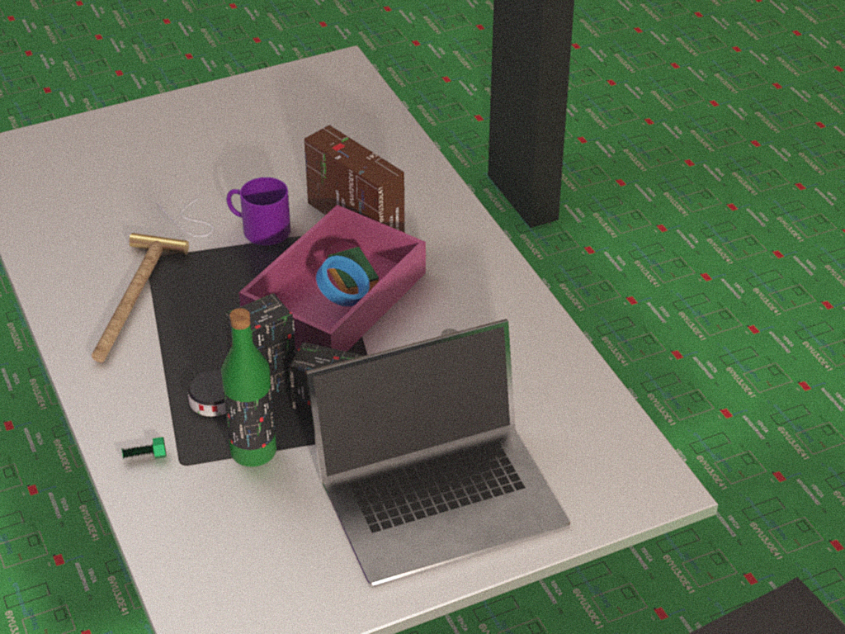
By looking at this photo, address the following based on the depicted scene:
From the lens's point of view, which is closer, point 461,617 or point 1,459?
point 461,617

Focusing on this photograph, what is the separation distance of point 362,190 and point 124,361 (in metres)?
0.55

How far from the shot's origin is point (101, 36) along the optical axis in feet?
15.64

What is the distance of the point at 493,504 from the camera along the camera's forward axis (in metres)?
2.58

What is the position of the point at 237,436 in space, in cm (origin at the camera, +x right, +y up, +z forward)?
(-29.9, -19.3, 261.2)

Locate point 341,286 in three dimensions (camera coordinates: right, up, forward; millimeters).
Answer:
(-149, 57, 2964)

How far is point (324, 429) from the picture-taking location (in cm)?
257.0

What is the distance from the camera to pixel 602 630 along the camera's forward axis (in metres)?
3.17

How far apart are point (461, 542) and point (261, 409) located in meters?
0.38

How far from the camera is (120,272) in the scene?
3.02 m

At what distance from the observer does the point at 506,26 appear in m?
3.88

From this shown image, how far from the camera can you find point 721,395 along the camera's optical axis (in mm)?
3653

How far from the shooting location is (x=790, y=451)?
138.67 inches

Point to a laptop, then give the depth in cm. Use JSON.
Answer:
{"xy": [428, 455], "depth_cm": 266.0}

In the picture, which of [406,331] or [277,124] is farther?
[277,124]

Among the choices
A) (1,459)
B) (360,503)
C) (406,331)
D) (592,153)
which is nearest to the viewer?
(360,503)

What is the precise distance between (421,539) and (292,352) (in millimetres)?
423

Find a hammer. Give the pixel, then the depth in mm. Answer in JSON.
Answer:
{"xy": [136, 286], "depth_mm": 2954}

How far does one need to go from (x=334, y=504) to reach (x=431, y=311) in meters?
0.50
